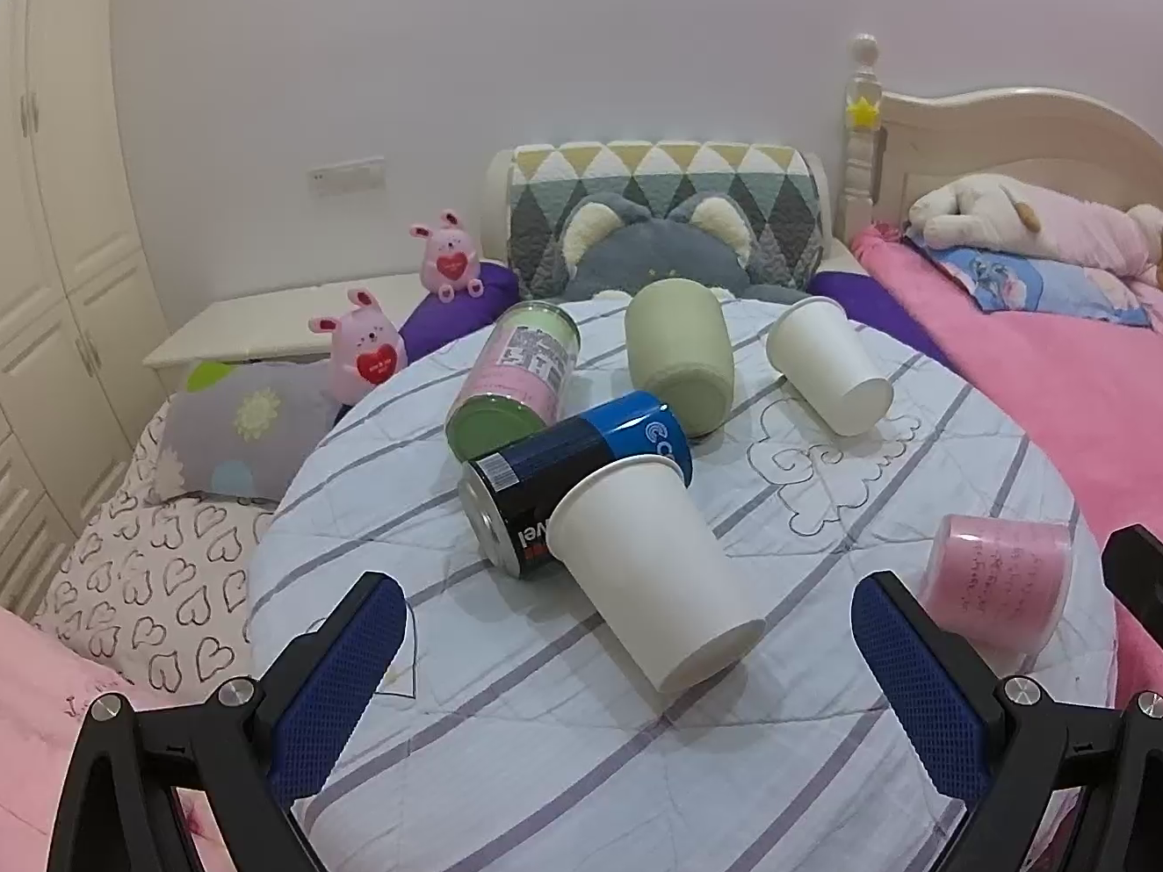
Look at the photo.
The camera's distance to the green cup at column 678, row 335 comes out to 35 cm.
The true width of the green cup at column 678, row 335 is 7 cm.
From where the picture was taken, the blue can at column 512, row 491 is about 24 cm away.
